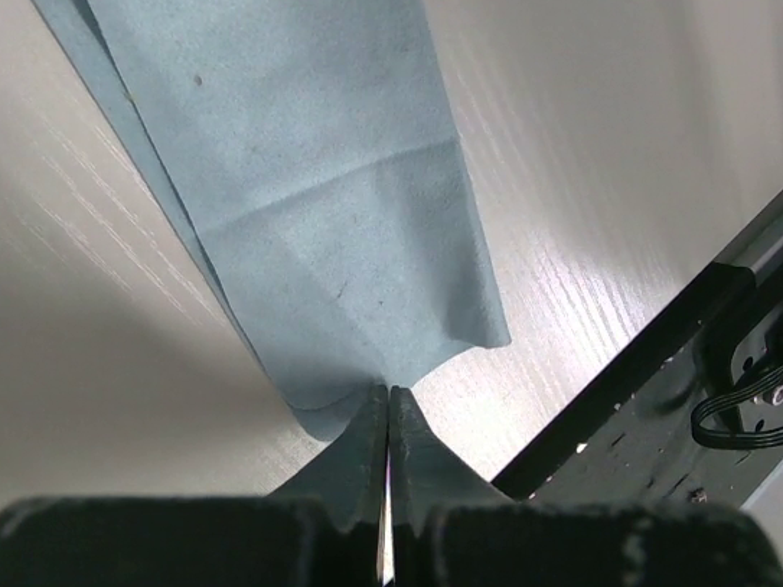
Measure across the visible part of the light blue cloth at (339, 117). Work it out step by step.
True span ≈ 7.0 cm
Endpoints: (172, 221), (435, 59)
Apparent span = √((435 − 172)² + (221 − 59)²) = 309 px
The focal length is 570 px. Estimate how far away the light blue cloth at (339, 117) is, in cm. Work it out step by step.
Distance from the camera = focal length × true span ÷ apparent span = 570 × 7.0 ÷ 309 = 12.9 cm
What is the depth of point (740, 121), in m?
0.190
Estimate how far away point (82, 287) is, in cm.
11.1
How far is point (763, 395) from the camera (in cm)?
23.1
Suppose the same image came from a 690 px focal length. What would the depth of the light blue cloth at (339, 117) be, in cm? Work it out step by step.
Distance from the camera = focal length × true span ÷ apparent span = 690 × 7.0 ÷ 309 = 15.6 cm
